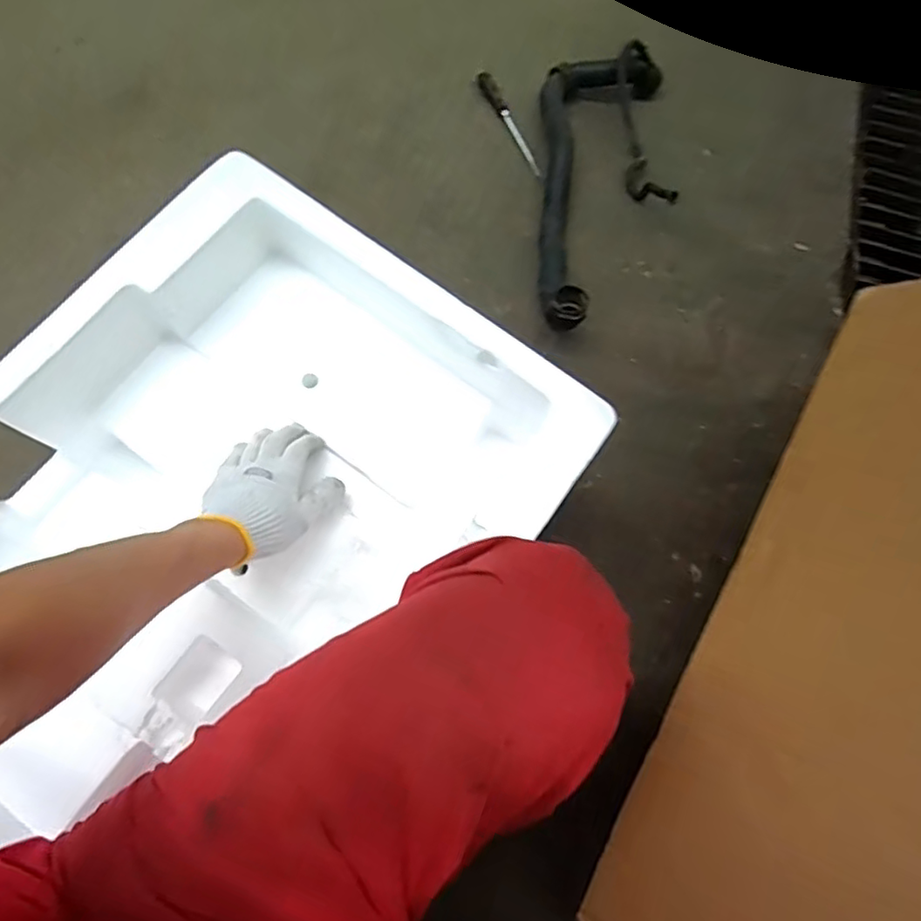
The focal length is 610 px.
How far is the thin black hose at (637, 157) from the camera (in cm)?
104.5
